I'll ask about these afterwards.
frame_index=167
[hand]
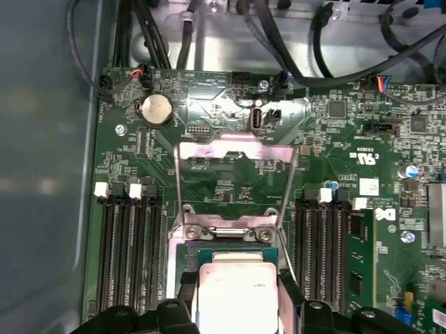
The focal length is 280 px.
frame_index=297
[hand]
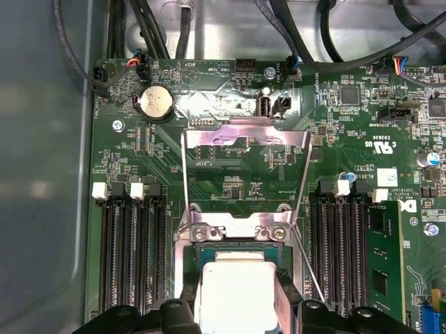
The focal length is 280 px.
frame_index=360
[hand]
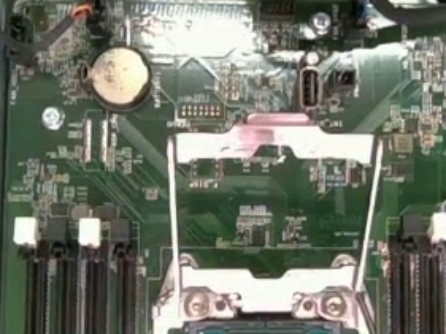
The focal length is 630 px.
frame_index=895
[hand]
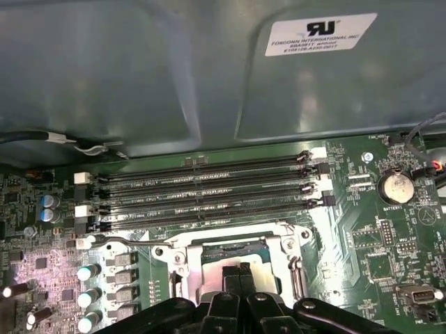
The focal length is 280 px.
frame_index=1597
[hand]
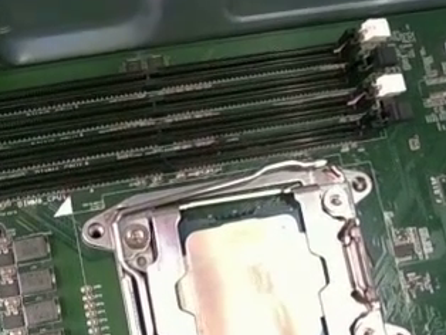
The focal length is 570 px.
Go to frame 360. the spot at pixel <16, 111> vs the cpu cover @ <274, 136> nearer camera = The cpu cover @ <274, 136>
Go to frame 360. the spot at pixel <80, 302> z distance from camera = 214 mm
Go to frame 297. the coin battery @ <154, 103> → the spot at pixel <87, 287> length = 115 mm
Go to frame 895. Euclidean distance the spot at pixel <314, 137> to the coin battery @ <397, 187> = 62 mm
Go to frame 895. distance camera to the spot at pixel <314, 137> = 189 mm
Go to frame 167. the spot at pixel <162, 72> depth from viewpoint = 189 mm
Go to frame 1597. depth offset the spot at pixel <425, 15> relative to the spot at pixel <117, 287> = 51 mm
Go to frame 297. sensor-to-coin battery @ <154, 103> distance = 167 mm
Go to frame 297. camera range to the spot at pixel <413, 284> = 168 mm
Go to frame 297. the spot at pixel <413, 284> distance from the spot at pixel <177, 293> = 144 mm
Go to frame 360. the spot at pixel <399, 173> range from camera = 222 mm
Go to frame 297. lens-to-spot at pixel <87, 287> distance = 160 mm
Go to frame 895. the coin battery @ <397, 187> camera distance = 181 mm
